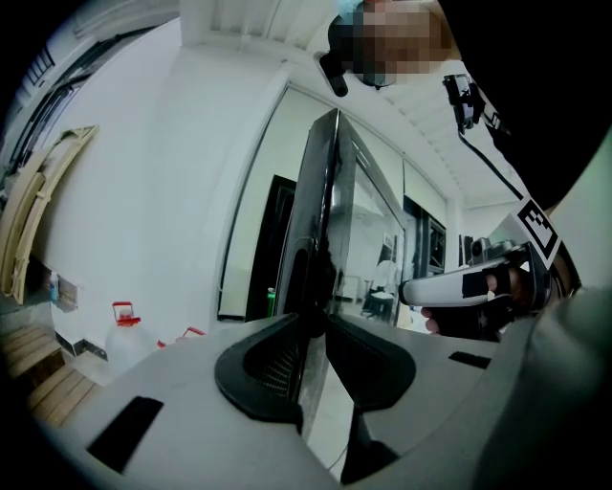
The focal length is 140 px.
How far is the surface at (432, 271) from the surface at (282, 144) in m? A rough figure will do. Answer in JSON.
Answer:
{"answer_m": 3.0}
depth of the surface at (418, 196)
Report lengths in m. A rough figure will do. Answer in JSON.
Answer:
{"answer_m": 1.8}
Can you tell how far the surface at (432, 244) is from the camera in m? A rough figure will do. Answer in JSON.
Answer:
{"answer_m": 2.2}
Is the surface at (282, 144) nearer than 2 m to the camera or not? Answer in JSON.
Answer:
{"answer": true}
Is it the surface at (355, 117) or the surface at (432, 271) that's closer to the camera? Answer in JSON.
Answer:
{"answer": "surface at (355, 117)"}
